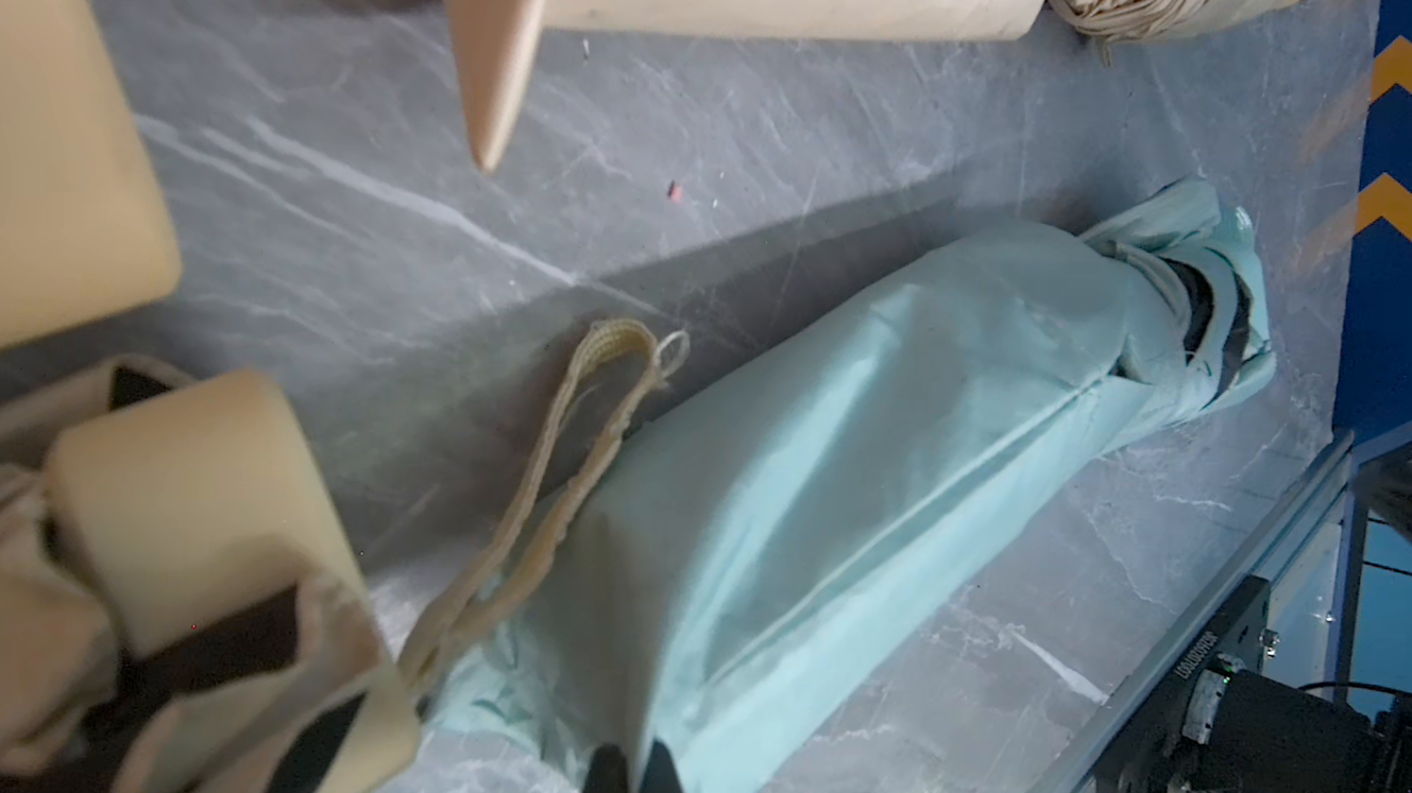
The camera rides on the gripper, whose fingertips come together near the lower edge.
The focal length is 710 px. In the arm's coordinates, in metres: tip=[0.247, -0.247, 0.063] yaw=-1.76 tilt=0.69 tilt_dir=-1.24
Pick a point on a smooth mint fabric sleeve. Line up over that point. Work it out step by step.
Smooth mint fabric sleeve: pixel (831, 524)
Spot straight below the gripper: (483, 631)
Gap right in the image ≈ 0.051 m
Gap up in the image ≈ 0.020 m
Image right, in the arm's axes = (cos(yaw), sin(yaw)) = (cos(-1.76), sin(-1.76)) = (-0.188, -0.982)
Image up, in the arm's axes = (-sin(yaw), cos(yaw)) = (0.982, -0.188)
Move = gap right · image right + gap up · image up = 0.051 · (-0.188, -0.982) + 0.020 · (0.982, -0.188) = (0.010, -0.054) m
Target = tip + move = (0.247, -0.247) + (0.010, -0.054) = (0.257, -0.301) m
Distance to move = √(0.010² + (-0.054)²) = 0.055 m
Lined up before the move (within 0.02 m)? 0.055 ≥ 0.02, so no
